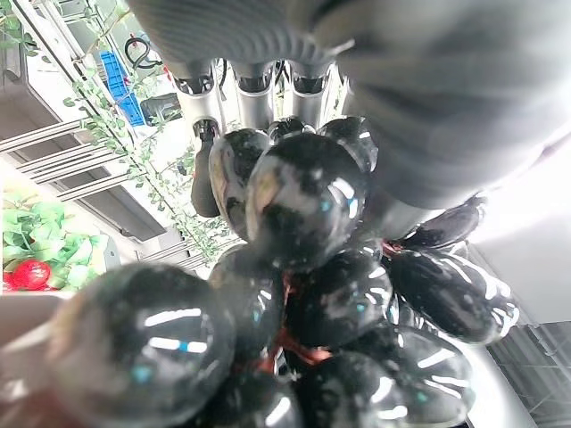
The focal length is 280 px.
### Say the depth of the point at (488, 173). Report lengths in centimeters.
6.3 centimeters, roughly.

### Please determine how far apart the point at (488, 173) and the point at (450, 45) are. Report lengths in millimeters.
Straight line: 31 millimeters.

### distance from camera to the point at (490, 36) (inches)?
That's 1.7 inches.

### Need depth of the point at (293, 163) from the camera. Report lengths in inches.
Looks like 2.7 inches.

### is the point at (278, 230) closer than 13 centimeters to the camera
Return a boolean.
true

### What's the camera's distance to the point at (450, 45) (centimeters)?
It's 4.5 centimeters away.

